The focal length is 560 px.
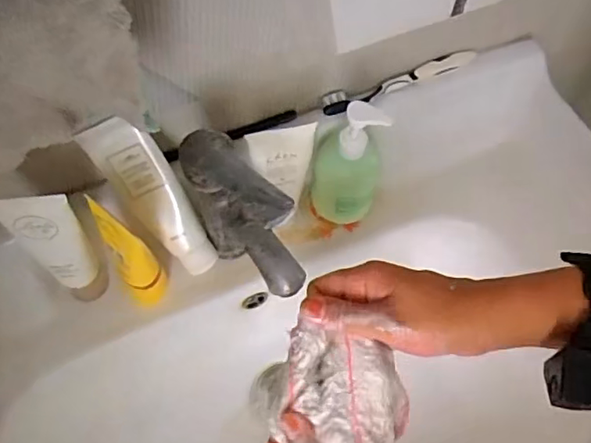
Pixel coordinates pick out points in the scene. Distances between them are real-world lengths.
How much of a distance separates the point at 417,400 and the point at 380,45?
34.7 centimetres

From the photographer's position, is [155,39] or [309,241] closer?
[155,39]

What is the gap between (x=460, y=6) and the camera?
1.835 ft

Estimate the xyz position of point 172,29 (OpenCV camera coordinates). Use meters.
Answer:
(-0.094, -0.147, 0.433)

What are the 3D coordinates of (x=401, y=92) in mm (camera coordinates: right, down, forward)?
(113, -137, 598)

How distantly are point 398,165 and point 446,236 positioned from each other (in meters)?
0.092

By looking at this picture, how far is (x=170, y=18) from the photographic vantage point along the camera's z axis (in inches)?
16.74

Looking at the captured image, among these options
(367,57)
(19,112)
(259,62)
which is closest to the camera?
(19,112)

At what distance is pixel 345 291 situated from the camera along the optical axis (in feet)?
1.236

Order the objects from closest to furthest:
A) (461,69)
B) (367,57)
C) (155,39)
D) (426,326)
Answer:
(426,326)
(155,39)
(367,57)
(461,69)

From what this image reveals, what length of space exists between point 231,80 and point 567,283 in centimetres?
32.1

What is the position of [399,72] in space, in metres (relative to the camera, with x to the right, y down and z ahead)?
(0.111, -0.158, 0.597)

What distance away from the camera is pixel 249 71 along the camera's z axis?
1.653 ft

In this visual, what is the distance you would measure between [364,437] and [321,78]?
1.117ft

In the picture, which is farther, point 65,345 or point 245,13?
point 65,345

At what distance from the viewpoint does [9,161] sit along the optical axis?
1.097ft

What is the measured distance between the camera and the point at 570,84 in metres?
0.765

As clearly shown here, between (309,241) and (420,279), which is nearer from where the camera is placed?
(420,279)

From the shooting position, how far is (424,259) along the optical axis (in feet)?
1.955

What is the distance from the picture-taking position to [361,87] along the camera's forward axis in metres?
0.588

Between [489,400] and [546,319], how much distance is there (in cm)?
21.3

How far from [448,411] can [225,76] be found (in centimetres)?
37.0

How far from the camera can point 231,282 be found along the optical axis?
22.59 inches
